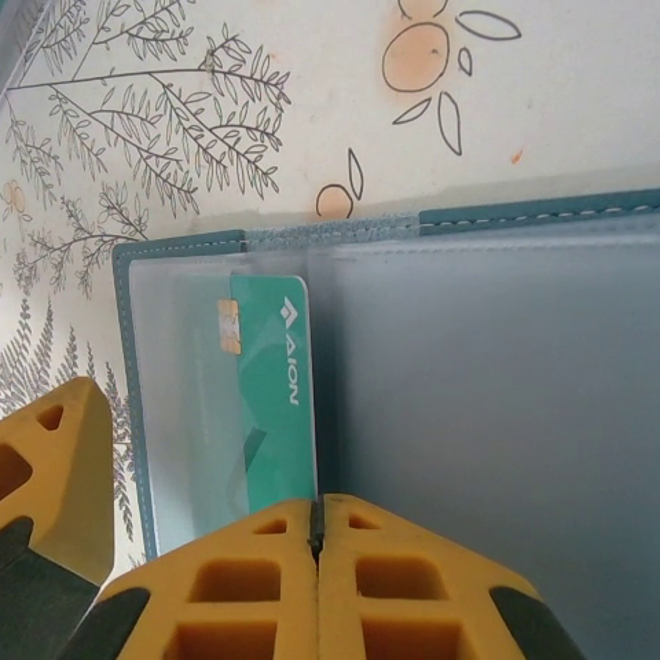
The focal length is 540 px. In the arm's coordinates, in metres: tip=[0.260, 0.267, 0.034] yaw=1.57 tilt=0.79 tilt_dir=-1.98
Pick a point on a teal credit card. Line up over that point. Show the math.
Teal credit card: pixel (271, 400)
Spot straight below the gripper: (372, 495)
Error right in the picture ~ -0.018 m
Error up in the picture ~ 0.018 m
Picture right, in the arm's axes = (cos(yaw), sin(yaw)) = (cos(1.57), sin(1.57)) = (0.001, 1.000)
Picture up, in the arm's axes = (-sin(yaw), cos(yaw)) = (-1.000, 0.001)
Move = error right * picture right + error up * picture up = -0.018 * (0.001, 1.000) + 0.018 * (-1.000, 0.001) = (-0.018, -0.018) m
Goal = tip + move = (0.260, 0.267) + (-0.018, -0.018) = (0.242, 0.249) m
Distance to move = sqrt((-0.018)**2 + (-0.018)**2) = 0.025 m
Lined up already (within 0.02 m)? 0.025 >= 0.02, so no
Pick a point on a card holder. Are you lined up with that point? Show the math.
Card holder: pixel (520, 400)
Spot straight below the gripper: (372, 495)
Error right in the picture ~ 0.027 m
Error up in the picture ~ 0.025 m
Picture right, in the arm's axes = (cos(yaw), sin(yaw)) = (cos(1.57), sin(1.57)) = (0.001, 1.000)
Picture up, in the arm's axes = (-sin(yaw), cos(yaw)) = (-1.000, 0.001)
Move = error right * picture right + error up * picture up = 0.027 * (0.001, 1.000) + 0.025 * (-1.000, 0.001) = (-0.025, 0.027) m
Goal = tip + move = (0.260, 0.267) + (-0.025, 0.027) = (0.235, 0.294) m
Distance to move = sqrt((-0.025)**2 + 0.027**2) = 0.037 m
Lined up (within 0.02 m)? 0.037 >= 0.02, so no
